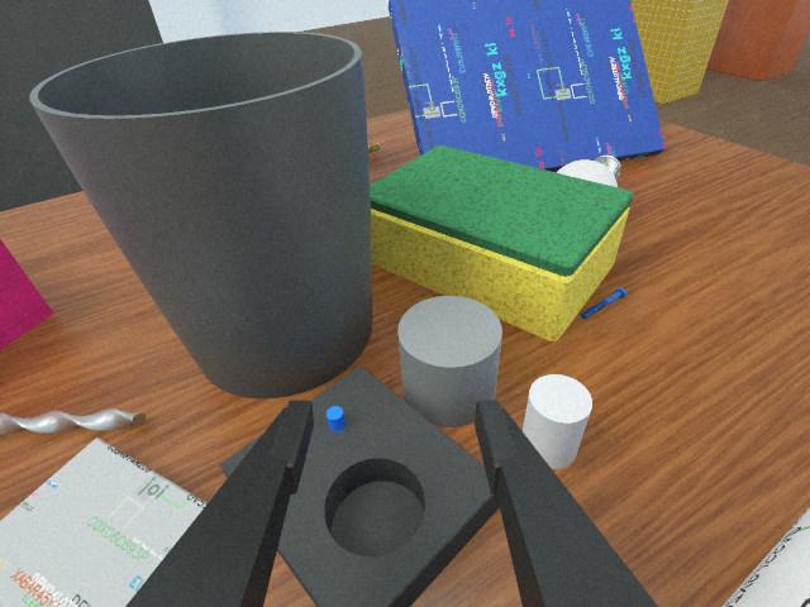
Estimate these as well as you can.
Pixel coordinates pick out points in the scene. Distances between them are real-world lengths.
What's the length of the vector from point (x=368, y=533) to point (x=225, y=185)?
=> Roughly 0.105 meters
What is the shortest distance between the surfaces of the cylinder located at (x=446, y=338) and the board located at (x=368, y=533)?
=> Roughly 0.005 meters
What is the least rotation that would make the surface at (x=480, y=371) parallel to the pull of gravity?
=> Roughly 0°
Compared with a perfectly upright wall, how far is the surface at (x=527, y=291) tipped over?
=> Roughly 0°
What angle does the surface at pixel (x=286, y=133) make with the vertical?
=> Roughly 2°
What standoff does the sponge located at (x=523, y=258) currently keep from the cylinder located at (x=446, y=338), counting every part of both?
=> Roughly 0.026 meters
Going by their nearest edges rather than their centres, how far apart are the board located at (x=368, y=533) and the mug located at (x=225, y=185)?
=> Roughly 0.012 meters
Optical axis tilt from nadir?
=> Roughly 50°
